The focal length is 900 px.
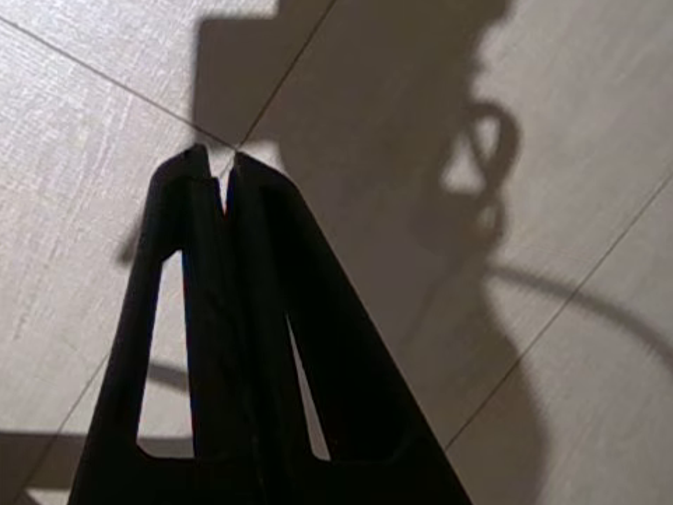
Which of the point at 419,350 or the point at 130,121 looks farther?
the point at 419,350

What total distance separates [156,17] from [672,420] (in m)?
0.375

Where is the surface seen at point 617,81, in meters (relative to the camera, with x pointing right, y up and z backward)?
(0.132, 0.083, -0.470)

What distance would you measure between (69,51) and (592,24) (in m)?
0.248

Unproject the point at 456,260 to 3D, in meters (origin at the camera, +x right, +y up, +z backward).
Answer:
(0.060, -0.004, -0.497)

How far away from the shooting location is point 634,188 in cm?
49.8

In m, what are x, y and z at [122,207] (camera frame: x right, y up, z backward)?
(-0.109, 0.023, -0.449)

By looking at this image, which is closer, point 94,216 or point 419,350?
point 94,216

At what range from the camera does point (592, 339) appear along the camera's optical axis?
535 mm

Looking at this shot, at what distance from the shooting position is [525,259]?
1.655 ft

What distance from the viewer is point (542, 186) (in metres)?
0.488

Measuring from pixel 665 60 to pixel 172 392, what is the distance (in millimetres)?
300

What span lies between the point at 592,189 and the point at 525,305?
0.071 meters

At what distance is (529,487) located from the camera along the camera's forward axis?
573 mm

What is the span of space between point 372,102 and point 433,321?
129mm

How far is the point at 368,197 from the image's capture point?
472 mm

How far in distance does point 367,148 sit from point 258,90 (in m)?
0.063

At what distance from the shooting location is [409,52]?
44.3 centimetres

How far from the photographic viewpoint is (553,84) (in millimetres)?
464

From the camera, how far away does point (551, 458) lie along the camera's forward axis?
1.859 feet
